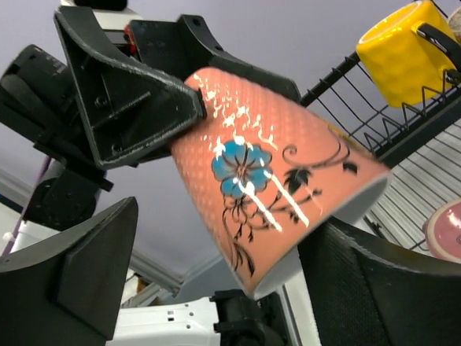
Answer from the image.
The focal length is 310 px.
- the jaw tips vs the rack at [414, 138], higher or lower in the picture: lower
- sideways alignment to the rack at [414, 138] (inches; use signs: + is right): +7
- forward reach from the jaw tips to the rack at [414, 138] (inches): 4
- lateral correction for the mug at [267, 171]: right
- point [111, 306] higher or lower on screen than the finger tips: lower
